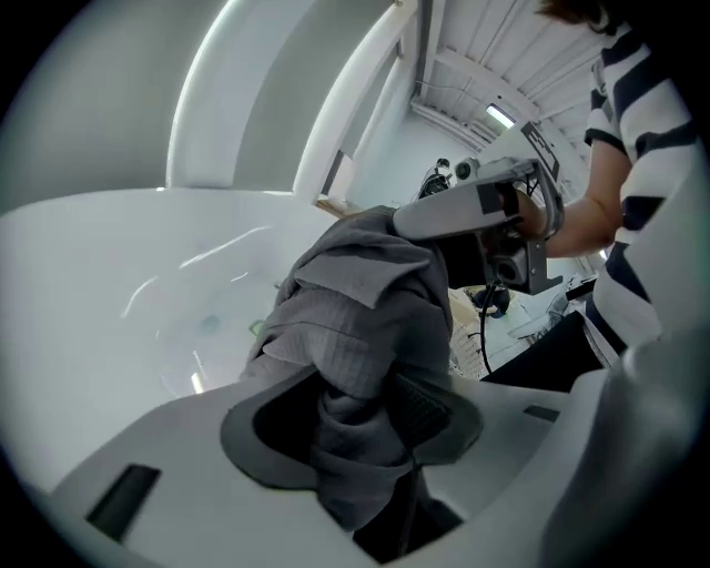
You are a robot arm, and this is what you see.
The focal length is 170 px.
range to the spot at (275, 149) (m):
0.809
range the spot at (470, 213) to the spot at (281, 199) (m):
0.918
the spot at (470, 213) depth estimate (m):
0.078
